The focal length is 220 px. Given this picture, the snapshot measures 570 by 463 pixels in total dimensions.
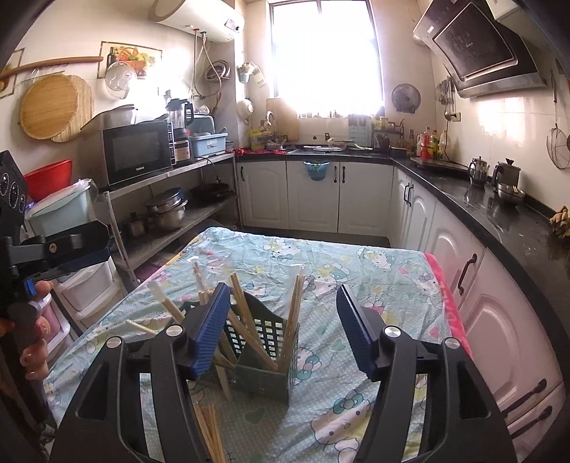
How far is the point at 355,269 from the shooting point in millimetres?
521

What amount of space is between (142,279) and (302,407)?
96.9 centimetres

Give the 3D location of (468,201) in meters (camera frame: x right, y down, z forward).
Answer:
(0.568, -0.100, 0.488)

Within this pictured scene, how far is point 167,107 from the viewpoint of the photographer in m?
1.015

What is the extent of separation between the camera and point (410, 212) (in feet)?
3.396

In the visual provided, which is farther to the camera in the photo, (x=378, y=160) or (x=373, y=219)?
(x=373, y=219)

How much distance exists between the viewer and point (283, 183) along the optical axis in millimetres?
1671

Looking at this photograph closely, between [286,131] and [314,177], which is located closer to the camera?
[314,177]

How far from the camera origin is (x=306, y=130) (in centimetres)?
194.4

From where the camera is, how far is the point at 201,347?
0.070 m

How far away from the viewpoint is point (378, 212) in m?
1.553

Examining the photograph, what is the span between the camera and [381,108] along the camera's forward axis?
5.482 feet

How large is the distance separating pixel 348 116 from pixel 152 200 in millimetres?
1784

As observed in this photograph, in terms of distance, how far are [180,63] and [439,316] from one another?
2.149 meters

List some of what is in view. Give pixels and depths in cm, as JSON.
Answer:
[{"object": "dark slotted holder", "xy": [265, 374], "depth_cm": 20.3}, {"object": "chopsticks", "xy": [249, 321], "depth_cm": 25.0}, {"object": "cartoon-print tablecloth", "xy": [356, 271], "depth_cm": 51.4}]

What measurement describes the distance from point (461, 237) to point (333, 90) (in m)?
1.907

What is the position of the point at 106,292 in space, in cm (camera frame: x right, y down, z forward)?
(-80.7, 26.6, 72.8)

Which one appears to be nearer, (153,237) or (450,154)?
(153,237)
